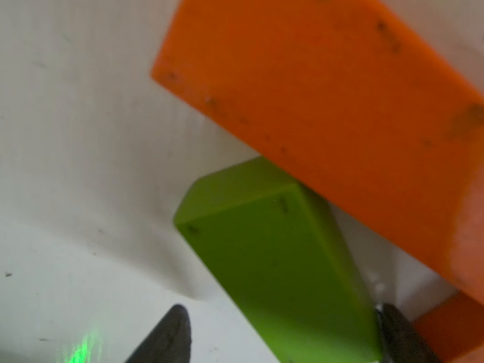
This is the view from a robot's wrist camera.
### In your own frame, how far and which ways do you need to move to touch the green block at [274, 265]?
0.1 inches to the left, 1.4 inches up, 0.5 inches back

